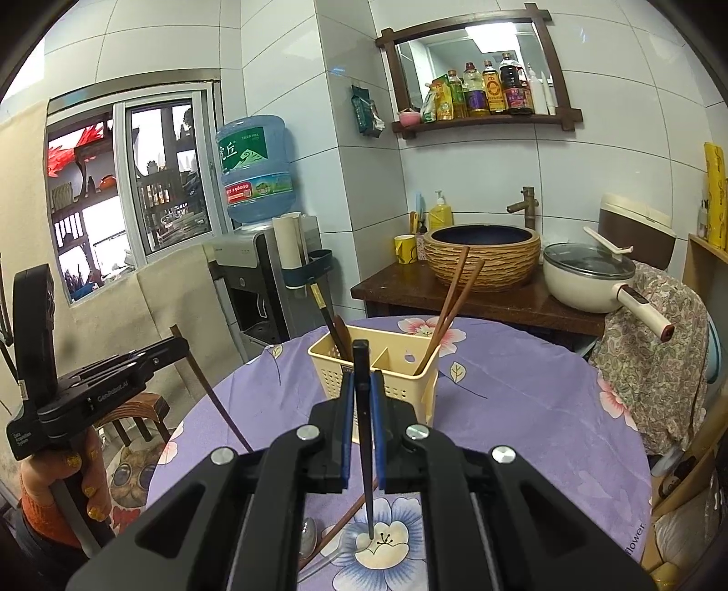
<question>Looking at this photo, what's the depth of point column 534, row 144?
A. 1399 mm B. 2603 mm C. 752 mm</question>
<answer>C.</answer>
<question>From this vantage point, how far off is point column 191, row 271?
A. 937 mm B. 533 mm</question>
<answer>A.</answer>
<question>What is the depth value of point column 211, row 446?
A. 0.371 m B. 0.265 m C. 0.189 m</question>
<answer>A.</answer>
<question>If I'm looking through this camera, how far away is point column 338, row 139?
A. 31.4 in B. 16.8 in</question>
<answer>A.</answer>
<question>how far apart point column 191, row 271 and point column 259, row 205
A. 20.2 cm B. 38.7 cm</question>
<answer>B.</answer>
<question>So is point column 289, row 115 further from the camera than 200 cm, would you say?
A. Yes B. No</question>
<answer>B.</answer>
